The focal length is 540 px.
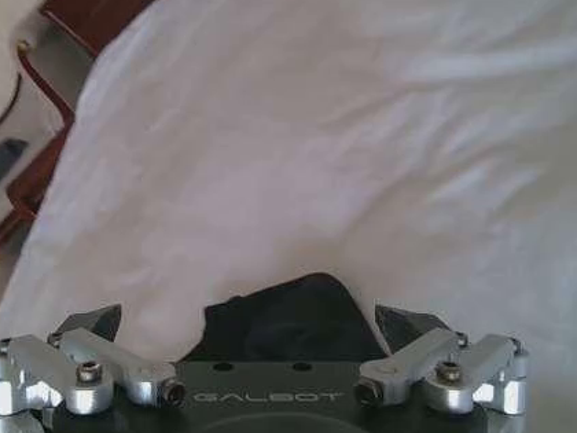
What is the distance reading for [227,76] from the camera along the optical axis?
2.029ft

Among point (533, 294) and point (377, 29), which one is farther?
point (377, 29)

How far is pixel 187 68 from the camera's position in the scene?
749 millimetres

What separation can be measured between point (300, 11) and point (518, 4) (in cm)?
27.4

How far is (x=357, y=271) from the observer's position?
0.318 meters

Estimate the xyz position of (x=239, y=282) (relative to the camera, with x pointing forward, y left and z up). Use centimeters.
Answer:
(38.3, 3.5, -4.6)

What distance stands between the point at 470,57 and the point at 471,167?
0.300 ft

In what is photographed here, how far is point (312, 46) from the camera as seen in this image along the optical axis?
1.662 ft

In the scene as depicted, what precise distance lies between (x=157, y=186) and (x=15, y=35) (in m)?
2.403

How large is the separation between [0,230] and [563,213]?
3446 millimetres

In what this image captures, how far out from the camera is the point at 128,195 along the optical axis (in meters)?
0.608

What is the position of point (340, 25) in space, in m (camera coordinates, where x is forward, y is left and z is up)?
(0.490, -0.046, 0.174)

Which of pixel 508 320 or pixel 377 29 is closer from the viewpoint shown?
pixel 508 320

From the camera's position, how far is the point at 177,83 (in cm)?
73.6

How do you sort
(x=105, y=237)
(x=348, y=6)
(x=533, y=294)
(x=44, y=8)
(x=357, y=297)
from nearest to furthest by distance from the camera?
(x=533, y=294), (x=357, y=297), (x=348, y=6), (x=105, y=237), (x=44, y=8)

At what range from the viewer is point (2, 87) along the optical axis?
326.2 centimetres

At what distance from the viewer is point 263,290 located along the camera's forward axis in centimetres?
35.0
